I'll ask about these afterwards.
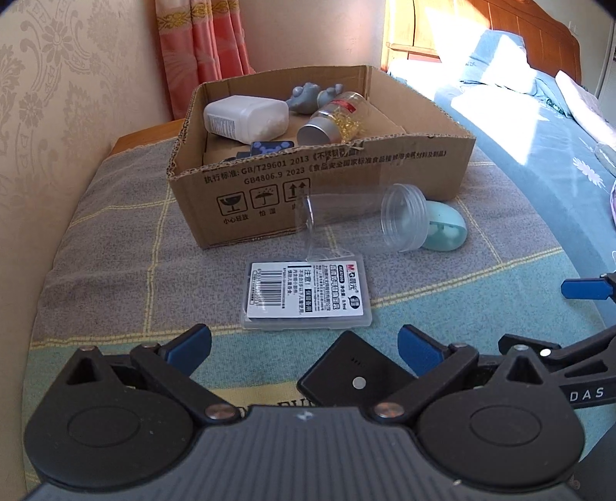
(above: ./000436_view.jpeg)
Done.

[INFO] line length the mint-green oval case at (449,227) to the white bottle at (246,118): 219 millimeters
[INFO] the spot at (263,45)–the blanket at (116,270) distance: 1302 millimeters
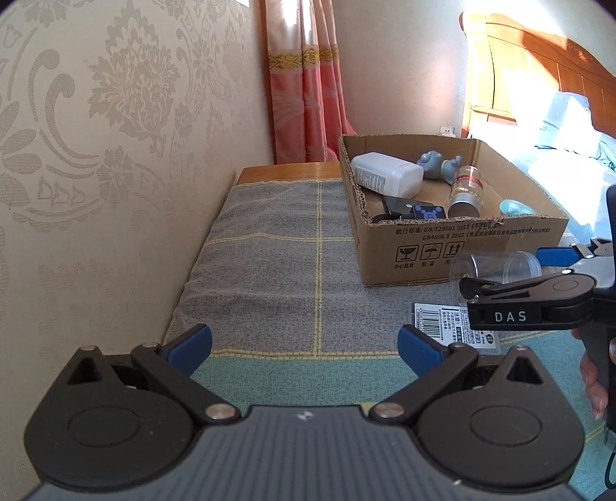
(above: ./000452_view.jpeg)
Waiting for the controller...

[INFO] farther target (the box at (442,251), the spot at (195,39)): the spot at (195,39)
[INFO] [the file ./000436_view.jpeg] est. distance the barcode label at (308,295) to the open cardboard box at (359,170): 98 millimeters
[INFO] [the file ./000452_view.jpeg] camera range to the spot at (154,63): 206 millimeters
